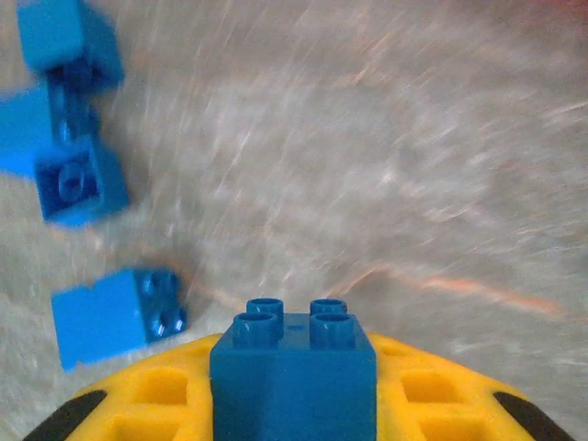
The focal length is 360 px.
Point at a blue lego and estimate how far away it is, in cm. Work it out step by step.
Position in the image: (270, 397)
Edge pixels: (210, 369), (376, 369)
Span in pixels = 376 - 210 = 166 px
Actual span ~ 2.8 cm
Distance = focal length * actual span / span in pixels = 360 * 2.8 / 166 = 6.1 cm
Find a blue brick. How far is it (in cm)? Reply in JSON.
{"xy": [68, 39], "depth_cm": 16.7}
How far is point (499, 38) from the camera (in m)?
0.168
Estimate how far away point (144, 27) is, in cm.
20.0
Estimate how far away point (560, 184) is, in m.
0.154
